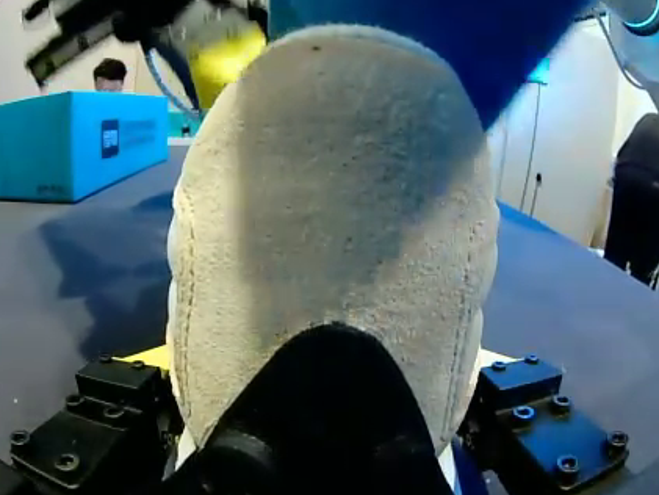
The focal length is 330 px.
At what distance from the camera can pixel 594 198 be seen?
82.35 inches

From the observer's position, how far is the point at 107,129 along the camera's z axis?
1.229ft

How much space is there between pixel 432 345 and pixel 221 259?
49 mm

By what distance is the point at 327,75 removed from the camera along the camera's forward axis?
2.30 inches

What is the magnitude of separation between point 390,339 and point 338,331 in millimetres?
12

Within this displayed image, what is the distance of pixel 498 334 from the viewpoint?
177 millimetres

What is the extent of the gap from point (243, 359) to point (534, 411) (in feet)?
0.239

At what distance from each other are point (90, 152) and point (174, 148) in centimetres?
52.6

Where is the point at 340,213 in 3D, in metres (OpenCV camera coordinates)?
(0.002, -0.006, 0.063)

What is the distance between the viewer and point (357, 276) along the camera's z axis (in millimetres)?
64

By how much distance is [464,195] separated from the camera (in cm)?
6.7

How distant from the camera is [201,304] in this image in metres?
0.066

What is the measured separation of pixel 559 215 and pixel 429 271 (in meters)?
2.786

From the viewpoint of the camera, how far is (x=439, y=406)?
0.228 ft

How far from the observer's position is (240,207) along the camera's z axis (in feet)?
0.210

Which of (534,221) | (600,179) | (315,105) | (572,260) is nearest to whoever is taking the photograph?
(315,105)

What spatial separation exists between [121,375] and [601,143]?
304.3 cm

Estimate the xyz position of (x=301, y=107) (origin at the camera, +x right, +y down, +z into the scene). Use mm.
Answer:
(-5, -27, 61)

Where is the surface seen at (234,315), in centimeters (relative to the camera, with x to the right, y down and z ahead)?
(-1.9, 1.4, 6.5)

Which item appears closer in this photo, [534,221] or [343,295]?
[343,295]

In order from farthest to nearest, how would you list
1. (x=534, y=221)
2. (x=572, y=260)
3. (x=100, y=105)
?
(x=534, y=221) → (x=100, y=105) → (x=572, y=260)

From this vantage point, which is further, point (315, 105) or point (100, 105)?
point (100, 105)

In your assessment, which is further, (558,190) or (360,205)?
(558,190)
